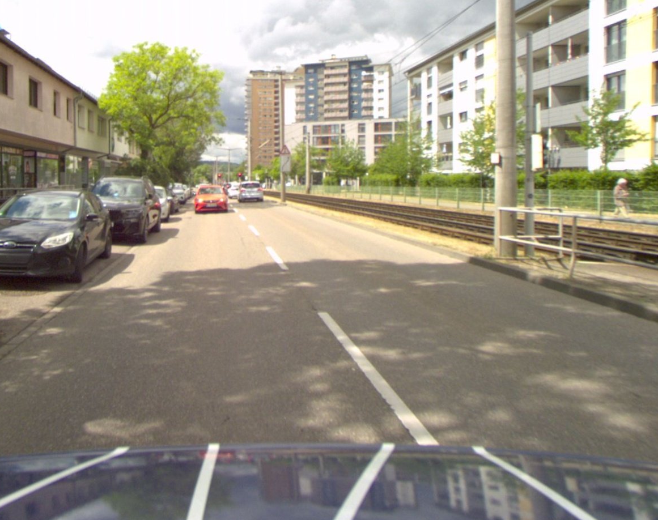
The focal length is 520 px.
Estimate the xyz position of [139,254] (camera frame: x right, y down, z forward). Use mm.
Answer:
(-4592, -89, 11791)

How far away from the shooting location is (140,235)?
41.2 feet

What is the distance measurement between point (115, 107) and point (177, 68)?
404 centimetres

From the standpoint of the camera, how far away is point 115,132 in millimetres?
37194

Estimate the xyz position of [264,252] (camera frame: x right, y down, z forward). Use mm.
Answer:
(-1658, -167, 12416)

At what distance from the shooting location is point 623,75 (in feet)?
104

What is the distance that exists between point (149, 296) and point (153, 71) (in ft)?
98.7

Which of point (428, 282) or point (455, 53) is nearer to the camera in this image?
point (428, 282)

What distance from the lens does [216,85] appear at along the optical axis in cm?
2955

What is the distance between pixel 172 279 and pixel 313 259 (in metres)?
3.64

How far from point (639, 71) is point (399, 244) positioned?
24248 millimetres

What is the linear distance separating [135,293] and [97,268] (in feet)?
8.52

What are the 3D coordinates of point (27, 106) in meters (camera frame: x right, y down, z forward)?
(-12.19, -6.05, 18.16)

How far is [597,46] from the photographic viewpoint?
32.8 metres

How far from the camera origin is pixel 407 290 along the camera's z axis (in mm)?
8403

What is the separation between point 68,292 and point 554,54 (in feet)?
123

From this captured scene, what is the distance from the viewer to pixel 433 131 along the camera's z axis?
2152 inches

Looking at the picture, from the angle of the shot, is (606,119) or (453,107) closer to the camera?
(606,119)

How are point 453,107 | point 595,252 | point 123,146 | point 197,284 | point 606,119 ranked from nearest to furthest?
point 197,284, point 595,252, point 606,119, point 123,146, point 453,107

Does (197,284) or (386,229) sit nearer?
(197,284)

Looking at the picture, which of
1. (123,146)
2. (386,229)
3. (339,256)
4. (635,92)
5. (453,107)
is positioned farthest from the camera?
(453,107)

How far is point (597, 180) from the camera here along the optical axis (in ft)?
90.2

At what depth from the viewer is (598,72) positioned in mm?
33044
